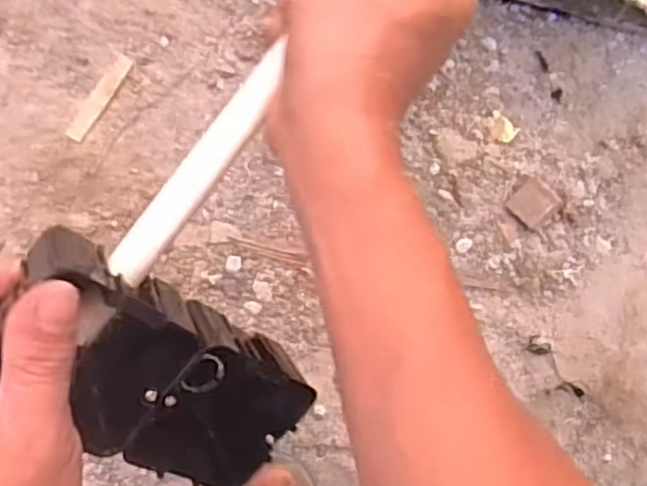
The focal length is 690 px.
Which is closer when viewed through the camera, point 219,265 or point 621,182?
point 621,182

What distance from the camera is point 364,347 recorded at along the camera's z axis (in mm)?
265

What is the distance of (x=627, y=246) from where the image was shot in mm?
497

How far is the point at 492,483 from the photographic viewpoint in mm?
238

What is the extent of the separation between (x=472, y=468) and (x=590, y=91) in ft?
1.179

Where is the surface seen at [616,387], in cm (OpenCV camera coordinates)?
(21.8, 10.7, 48.6)

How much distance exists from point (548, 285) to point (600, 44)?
7.14 inches

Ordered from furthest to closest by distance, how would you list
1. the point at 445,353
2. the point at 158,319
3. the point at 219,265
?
1. the point at 219,265
2. the point at 158,319
3. the point at 445,353

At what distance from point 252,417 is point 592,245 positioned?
0.973 feet

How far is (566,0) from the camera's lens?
476 millimetres

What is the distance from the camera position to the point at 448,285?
10.29 inches

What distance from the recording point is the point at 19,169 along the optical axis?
571 mm

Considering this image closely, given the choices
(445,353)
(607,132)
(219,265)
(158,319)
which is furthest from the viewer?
(219,265)

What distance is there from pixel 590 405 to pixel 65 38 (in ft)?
1.609

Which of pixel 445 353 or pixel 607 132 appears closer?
pixel 445 353

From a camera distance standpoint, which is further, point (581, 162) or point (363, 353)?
point (581, 162)

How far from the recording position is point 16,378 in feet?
0.853

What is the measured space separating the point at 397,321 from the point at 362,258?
0.091ft

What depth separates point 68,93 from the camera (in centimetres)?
57.2

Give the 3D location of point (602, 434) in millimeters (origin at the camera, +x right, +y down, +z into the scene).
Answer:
(213, 146, 497)

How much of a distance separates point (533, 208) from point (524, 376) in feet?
0.421

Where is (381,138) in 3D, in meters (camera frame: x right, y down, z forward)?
(0.023, -0.040, 0.268)

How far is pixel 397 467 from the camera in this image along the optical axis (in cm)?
25.2
